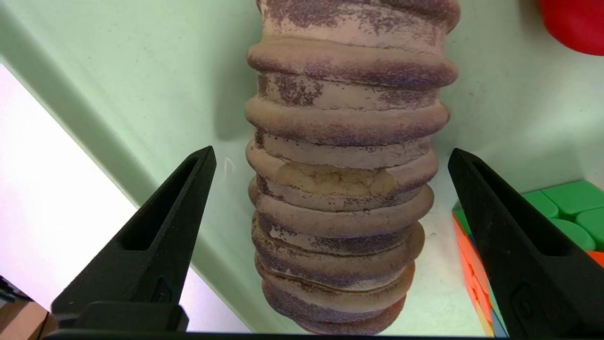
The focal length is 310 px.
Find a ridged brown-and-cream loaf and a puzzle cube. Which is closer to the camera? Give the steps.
Ridged brown-and-cream loaf: pixel (344, 118), depth ~ 7.8 cm
Puzzle cube: pixel (566, 208), depth ~ 11.8 cm
Depths: 7.8 < 11.8
Closer to the camera: ridged brown-and-cream loaf
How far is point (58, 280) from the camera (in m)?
0.193
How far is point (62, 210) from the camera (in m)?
0.164
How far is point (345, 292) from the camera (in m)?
0.113
